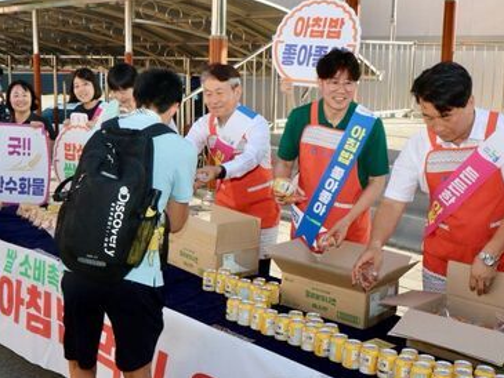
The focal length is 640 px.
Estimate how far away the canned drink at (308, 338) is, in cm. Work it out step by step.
Opposite edges: (312, 321), (304, 351)
Physical size ≈ 10.3 cm
Size in pixels = √((312 - 304)² + (351 - 321)²) = 31 px
Depth = focal length · physical size / size in pixels = 640 · 10.3 / 31 = 212.6 cm
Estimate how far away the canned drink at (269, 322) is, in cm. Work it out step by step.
Opposite edges: (270, 308), (265, 335)
Physical size ≈ 10.2 cm
Size in pixels = √((270 - 265)² + (335 - 308)²) = 27 px
Depth = focal length · physical size / size in pixels = 640 · 10.2 / 27 = 241.8 cm
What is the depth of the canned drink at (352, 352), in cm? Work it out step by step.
Opposite edges: (352, 339), (349, 369)
Physical size ≈ 9.8 cm
Size in pixels = √((352 - 349)² + (369 - 339)²) = 30 px
Depth = focal length · physical size / size in pixels = 640 · 9.8 / 30 = 209.1 cm
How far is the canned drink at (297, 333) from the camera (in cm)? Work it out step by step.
Opposite edges: (300, 315), (295, 346)
Physical size ≈ 10.8 cm
Size in pixels = √((300 - 295)² + (346 - 315)²) = 31 px
Depth = focal length · physical size / size in pixels = 640 · 10.8 / 31 = 223.0 cm
